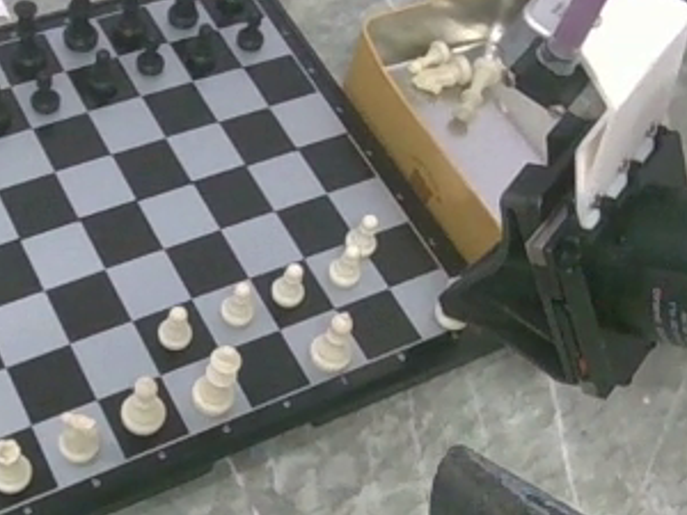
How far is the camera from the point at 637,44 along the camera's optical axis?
0.341 meters

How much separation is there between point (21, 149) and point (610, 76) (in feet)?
0.985

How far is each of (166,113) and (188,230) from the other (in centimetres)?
7.9

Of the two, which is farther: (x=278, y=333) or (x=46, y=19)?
(x=46, y=19)

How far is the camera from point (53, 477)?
40.9cm

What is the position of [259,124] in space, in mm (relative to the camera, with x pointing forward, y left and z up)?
(548, 47, 72)

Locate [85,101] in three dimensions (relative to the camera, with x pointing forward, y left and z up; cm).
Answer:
(53.0, 14.0, 8.4)

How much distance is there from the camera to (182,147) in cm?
52.7

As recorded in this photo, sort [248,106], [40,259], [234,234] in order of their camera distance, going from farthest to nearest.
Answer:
1. [248,106]
2. [234,234]
3. [40,259]

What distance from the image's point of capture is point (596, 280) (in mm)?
380

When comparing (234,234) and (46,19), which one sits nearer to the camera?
(234,234)

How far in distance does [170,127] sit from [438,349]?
0.185 m

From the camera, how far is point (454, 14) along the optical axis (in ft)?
1.997

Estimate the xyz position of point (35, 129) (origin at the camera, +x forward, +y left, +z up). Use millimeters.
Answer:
(512, 163, 68)

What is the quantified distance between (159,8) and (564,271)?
32.3 centimetres

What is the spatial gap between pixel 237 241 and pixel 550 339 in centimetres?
16.3

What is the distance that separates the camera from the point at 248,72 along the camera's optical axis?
22.38 inches

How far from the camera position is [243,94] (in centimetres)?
55.8

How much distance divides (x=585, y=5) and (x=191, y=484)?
0.834ft

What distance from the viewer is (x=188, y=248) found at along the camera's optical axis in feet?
1.612

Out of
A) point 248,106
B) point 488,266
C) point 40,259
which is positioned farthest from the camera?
point 248,106

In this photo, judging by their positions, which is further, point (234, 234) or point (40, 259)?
point (234, 234)

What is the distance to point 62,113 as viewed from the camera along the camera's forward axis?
0.522 m
